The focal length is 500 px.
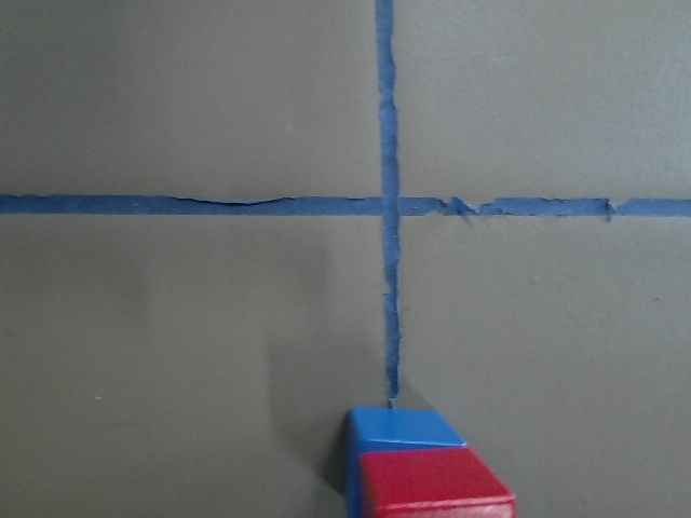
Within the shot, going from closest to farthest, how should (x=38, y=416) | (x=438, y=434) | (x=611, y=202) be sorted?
(x=438, y=434)
(x=38, y=416)
(x=611, y=202)

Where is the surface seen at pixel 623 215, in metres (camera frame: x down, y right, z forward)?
(-0.027, 0.159, 0.288)

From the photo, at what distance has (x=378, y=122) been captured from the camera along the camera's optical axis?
0.276 metres

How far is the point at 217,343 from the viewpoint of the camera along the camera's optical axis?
26.8 centimetres

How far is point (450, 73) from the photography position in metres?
0.280

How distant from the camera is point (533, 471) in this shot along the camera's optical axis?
282 mm

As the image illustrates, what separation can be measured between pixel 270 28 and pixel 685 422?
325 millimetres

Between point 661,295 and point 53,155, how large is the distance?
0.345 metres

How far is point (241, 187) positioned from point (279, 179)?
2.1 centimetres

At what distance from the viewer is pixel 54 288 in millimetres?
261

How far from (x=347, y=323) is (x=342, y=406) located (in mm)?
45

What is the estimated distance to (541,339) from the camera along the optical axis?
0.283 meters

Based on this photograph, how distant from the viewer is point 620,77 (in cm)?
28.9

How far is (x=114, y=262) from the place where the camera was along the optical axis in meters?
0.264

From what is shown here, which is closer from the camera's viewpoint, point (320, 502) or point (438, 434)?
point (438, 434)

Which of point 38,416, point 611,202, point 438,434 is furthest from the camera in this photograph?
point 611,202

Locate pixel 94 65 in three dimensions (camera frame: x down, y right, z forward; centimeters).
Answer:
(-10.4, -13.3, 26.4)

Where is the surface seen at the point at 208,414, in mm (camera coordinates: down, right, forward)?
(82, -73, 267)

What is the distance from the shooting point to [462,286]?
0.918 ft

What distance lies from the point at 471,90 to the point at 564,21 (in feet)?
0.225

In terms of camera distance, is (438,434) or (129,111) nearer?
(438,434)

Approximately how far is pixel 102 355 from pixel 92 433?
0.134 ft
